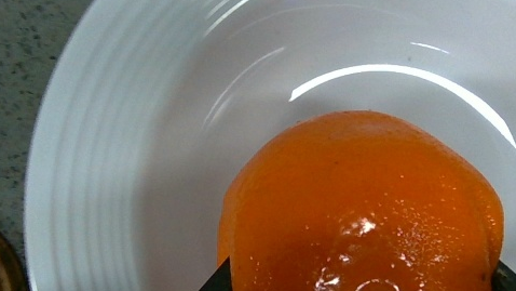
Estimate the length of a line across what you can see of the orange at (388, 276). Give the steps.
Real size ≈ 5.6 cm
Edge pixels: (218, 253), (491, 290)
Size in the image = √((491 − 218)² + (290 − 253)²) = 275 px
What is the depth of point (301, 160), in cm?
8.5
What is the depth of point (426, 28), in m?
0.148
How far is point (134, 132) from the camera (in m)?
0.129
